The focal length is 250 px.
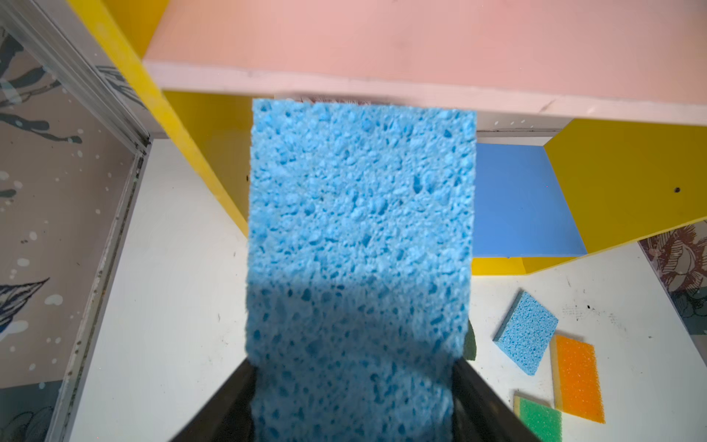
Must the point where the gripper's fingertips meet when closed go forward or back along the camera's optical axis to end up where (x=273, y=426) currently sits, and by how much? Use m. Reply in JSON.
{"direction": "back", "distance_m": 0.017}

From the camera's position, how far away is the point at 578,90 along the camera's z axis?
0.127 meters

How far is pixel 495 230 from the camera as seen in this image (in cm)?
39.3

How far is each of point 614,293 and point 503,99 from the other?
0.663 m

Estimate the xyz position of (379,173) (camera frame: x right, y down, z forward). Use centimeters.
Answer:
(0.9, -1.3, 8.1)

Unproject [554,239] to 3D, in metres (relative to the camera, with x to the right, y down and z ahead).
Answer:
(0.324, 0.035, 0.398)

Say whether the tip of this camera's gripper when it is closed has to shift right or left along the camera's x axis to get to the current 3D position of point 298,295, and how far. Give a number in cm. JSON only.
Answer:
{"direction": "left", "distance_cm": 1.7}

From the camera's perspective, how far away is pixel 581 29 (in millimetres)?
151

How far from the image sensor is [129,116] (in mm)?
539

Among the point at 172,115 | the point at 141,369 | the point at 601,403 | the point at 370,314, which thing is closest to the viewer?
the point at 370,314

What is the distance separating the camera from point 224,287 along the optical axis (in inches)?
17.89

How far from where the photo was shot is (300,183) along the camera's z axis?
8.0cm

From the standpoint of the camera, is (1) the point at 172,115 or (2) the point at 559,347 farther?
(2) the point at 559,347

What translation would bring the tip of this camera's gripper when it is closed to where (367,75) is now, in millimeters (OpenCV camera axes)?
(7, -110, 18)

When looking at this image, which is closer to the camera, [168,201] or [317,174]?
[317,174]

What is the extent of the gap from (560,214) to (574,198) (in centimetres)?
3.3

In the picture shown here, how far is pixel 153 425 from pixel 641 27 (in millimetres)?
663

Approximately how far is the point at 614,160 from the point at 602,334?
34.3 cm

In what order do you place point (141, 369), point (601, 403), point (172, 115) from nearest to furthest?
point (172, 115) < point (141, 369) < point (601, 403)

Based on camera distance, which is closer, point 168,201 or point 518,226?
point 518,226

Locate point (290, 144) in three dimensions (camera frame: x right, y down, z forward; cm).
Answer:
(-2.0, -2.2, 8.1)

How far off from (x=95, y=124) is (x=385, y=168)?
2.234ft

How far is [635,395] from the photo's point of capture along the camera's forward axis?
0.452 meters

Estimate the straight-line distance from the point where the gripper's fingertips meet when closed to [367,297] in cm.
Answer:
3.1

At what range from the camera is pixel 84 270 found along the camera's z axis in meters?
0.459

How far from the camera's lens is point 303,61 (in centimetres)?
11.2

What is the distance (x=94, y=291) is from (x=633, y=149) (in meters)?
0.910
